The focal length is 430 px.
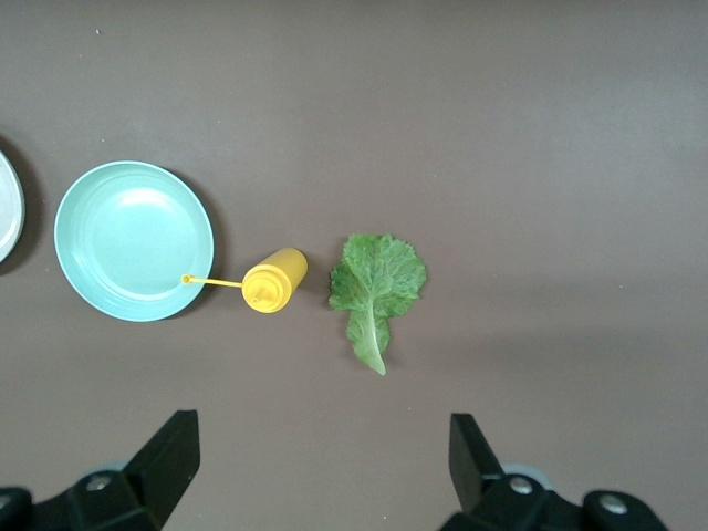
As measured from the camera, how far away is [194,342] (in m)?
0.569

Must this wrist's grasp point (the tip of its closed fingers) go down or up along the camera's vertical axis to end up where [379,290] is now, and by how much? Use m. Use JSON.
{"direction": "up", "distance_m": 0.031}

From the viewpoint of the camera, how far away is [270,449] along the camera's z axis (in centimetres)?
59.2

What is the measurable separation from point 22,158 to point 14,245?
112mm

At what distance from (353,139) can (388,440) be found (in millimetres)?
401

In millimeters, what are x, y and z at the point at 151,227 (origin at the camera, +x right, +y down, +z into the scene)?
(-260, -51, 539)

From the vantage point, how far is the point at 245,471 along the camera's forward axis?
1.964 feet

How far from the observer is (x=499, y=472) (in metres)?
0.114

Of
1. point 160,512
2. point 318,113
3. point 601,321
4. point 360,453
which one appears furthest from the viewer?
point 360,453

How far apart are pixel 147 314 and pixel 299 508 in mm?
344

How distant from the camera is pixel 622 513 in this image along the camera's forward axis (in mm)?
91

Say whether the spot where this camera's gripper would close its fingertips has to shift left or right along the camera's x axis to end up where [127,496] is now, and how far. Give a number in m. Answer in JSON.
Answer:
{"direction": "left", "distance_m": 0.045}

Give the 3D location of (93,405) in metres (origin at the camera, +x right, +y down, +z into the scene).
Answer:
(-0.365, 0.191, 0.588)

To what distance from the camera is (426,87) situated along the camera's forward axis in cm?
50.8

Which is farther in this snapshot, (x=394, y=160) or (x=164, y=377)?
(x=164, y=377)

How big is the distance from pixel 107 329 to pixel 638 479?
0.752m

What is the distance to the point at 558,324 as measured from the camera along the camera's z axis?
0.552m

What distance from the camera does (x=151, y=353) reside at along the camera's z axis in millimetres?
573

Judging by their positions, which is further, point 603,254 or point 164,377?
point 164,377

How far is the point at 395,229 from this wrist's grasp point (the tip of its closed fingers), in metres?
0.393

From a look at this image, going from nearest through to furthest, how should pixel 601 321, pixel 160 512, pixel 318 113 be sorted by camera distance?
pixel 160 512 → pixel 318 113 → pixel 601 321

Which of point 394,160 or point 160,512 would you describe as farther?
point 394,160

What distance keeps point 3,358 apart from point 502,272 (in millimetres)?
679

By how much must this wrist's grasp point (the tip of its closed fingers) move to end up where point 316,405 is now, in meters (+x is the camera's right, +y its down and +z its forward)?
(-0.043, 0.127, 0.415)

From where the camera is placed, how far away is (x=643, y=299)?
1.783 ft

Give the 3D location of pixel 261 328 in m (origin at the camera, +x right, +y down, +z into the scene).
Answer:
(-0.125, 0.080, 0.563)

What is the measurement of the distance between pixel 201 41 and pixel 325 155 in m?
0.198
